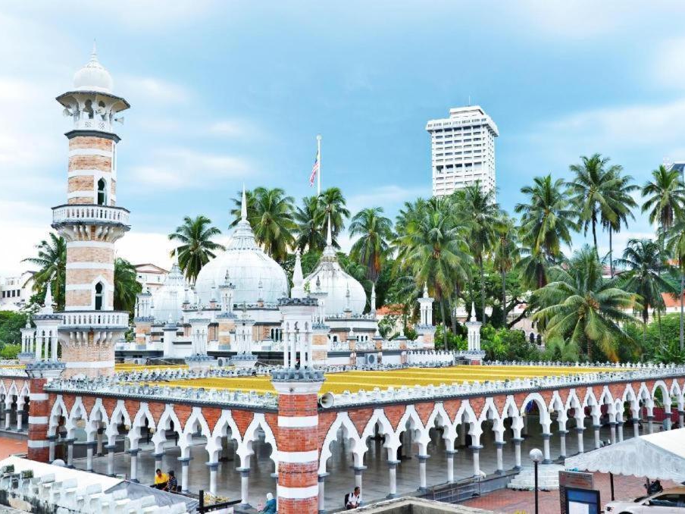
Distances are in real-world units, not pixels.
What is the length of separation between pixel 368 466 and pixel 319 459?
37.5 feet

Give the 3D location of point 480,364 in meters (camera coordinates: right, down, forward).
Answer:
(10.47, 8.12, 52.44)

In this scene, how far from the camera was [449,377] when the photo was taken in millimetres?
37428

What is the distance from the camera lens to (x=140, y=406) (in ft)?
97.1

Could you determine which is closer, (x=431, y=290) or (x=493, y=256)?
(x=431, y=290)

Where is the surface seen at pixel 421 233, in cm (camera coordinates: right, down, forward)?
(683, -199, 5978)

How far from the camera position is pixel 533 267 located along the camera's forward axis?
6445cm

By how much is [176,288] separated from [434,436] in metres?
31.7

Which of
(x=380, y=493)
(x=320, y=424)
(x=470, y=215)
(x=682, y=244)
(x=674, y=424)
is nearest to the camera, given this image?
(x=320, y=424)

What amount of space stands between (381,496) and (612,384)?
1603 cm

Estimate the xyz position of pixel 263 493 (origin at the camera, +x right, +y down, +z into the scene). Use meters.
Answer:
(-3.26, 9.72, 28.75)

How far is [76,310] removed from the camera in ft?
124

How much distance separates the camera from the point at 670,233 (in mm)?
55076

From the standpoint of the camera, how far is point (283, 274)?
198 feet

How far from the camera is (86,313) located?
123 feet

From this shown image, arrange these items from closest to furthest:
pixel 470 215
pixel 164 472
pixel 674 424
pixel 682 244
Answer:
1. pixel 164 472
2. pixel 674 424
3. pixel 682 244
4. pixel 470 215

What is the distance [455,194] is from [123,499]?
61935mm

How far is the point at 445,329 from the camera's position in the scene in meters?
58.2

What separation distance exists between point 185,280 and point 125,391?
4385cm

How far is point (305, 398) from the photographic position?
22756 millimetres

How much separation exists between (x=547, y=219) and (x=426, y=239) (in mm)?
11198

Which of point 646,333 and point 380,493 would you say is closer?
point 380,493

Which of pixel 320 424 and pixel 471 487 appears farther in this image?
pixel 471 487
